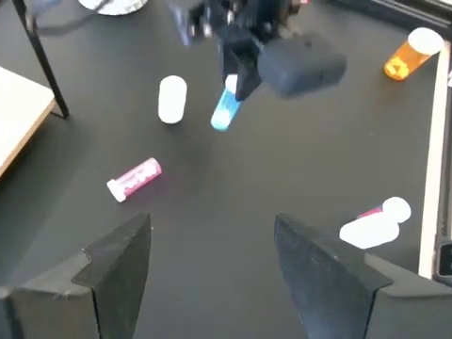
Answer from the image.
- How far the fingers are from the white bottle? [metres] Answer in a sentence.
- The white bottle is 0.282 m away.
